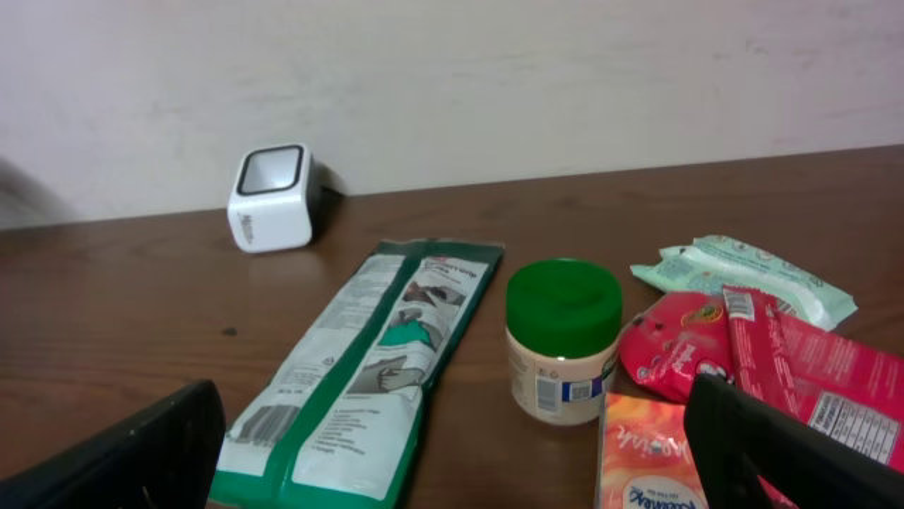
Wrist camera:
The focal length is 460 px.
In the picture, is moving to the package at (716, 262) from the centre a move away from or towards the left edge?

away from

In a mirrored, selfie-style preview of this shot, which way from the package is the green-lidded jar: left or right?

right

